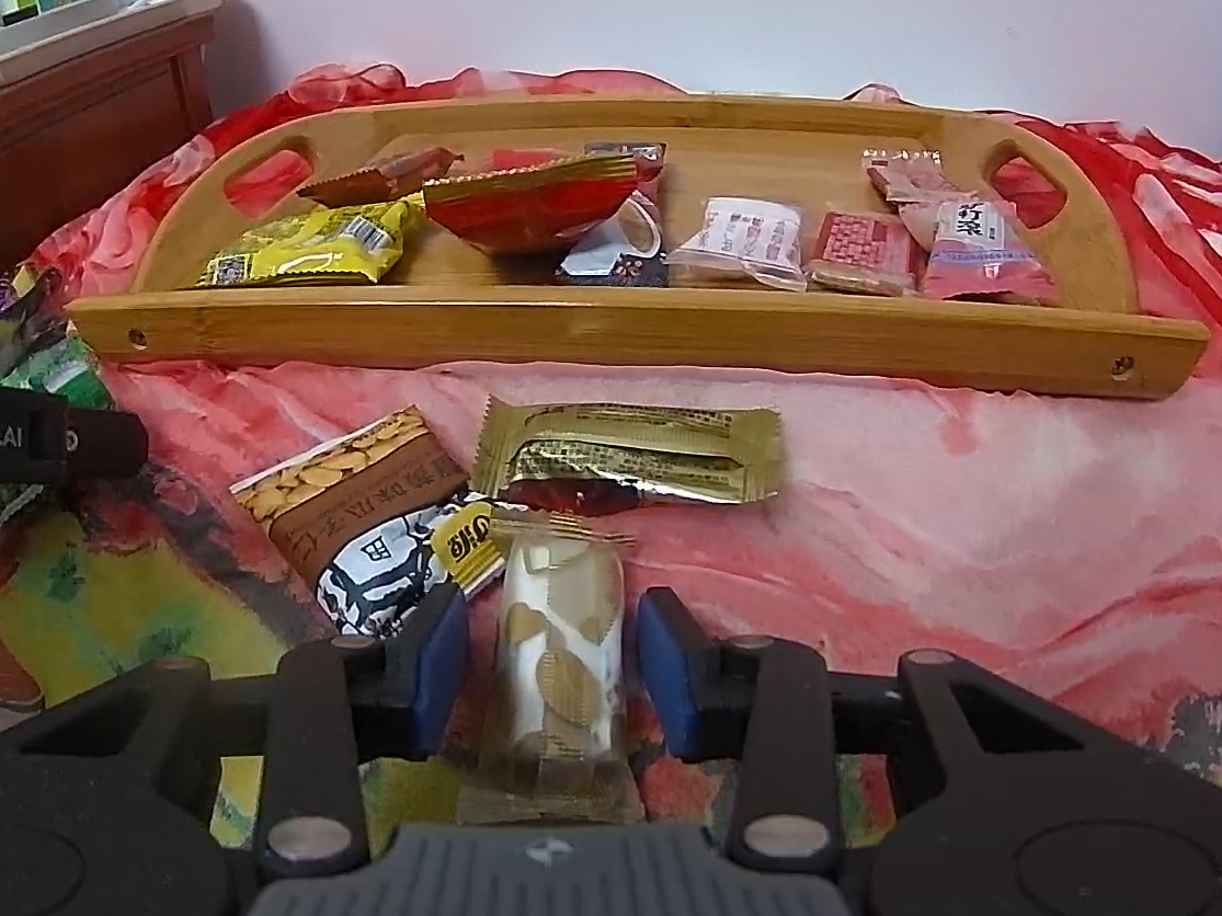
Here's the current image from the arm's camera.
Query: distance from camera to the gold packet near (628, 455)? Give it in m.
Result: 0.201m
Query: Length of the straight line joining the wooden tray near (639, 345) and the red packet near (529, 203)? Give it in m.
Result: 0.057m
Query: Any idea how far the yellow packet near (316, 247) is from the dark wooden cabinet near (14, 148)? Give it in m.
Result: 0.359m
Query: What's the distance between the almond packet near (343, 488) and the gold packet near (628, 455)? Give it in m.
Result: 0.071m
Query: Of the two, the black-and-white packet near (387, 575) and the yellow packet near (316, 247), which one is farther back?
Result: the yellow packet
Query: What's the camera's distance to the red packet near (529, 203)? Give it in m.
Result: 0.246m
